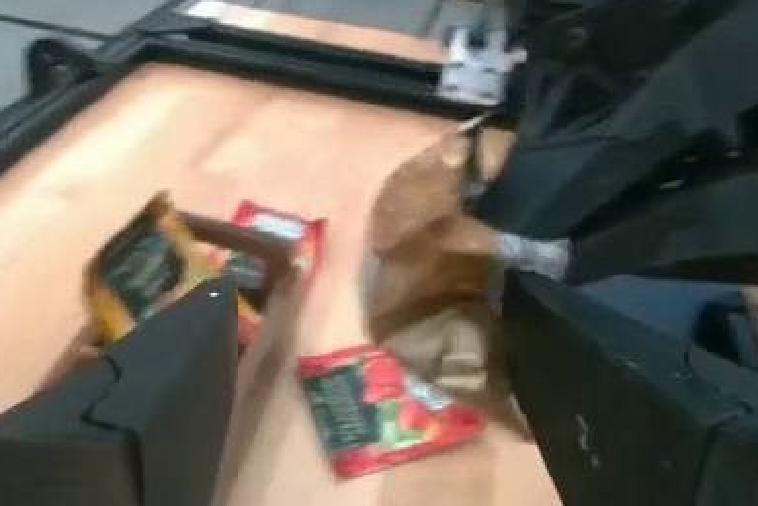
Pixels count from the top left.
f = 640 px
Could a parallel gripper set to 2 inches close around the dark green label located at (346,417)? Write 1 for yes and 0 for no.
1
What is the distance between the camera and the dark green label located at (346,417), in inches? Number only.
11.7
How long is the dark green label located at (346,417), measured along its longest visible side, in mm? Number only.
39
